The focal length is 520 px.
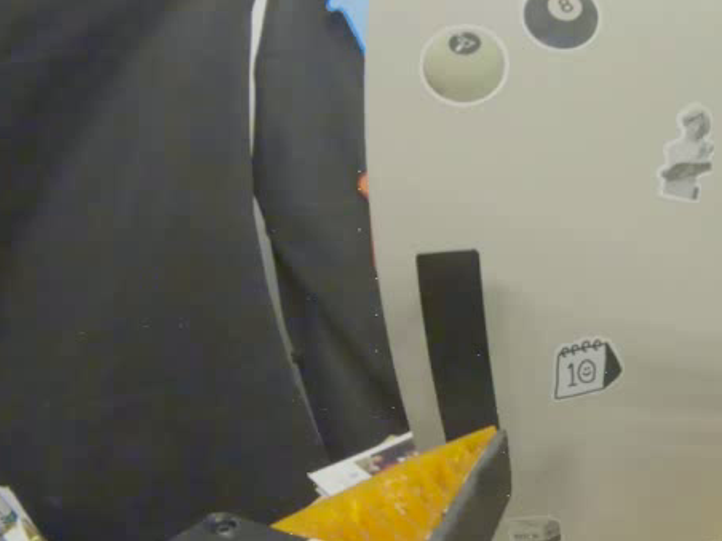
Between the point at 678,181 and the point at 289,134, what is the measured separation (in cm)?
100.0

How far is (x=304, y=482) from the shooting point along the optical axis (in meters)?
1.19

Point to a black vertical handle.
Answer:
(456, 340)

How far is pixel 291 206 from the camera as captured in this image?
3.756ft

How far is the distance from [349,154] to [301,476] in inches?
33.91

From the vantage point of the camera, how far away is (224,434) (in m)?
1.10

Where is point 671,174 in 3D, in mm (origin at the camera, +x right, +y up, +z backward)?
(166, 61, -238)

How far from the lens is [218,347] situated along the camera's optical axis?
3.641 ft

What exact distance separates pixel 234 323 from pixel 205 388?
18.1 centimetres

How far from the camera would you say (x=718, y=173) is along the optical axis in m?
0.24

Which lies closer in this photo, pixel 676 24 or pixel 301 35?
pixel 676 24

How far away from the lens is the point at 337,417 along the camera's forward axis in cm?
121.0

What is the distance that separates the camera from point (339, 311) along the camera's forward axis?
111.4 cm

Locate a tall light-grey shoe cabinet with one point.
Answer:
(623, 213)

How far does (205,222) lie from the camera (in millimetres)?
1103

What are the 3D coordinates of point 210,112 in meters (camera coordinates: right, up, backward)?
(-0.384, 0.378, -1.096)

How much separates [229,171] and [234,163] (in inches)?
0.94

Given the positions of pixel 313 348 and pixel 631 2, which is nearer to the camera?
pixel 631 2
